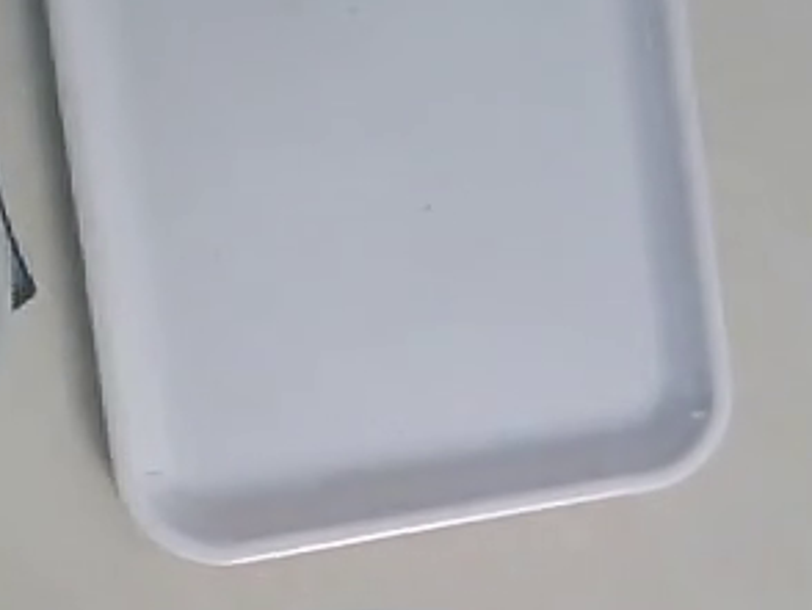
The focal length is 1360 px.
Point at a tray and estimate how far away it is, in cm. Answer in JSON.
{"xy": [374, 45], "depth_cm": 40.8}
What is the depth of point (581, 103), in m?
0.427
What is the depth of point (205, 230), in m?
0.393
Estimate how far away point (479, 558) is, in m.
0.416
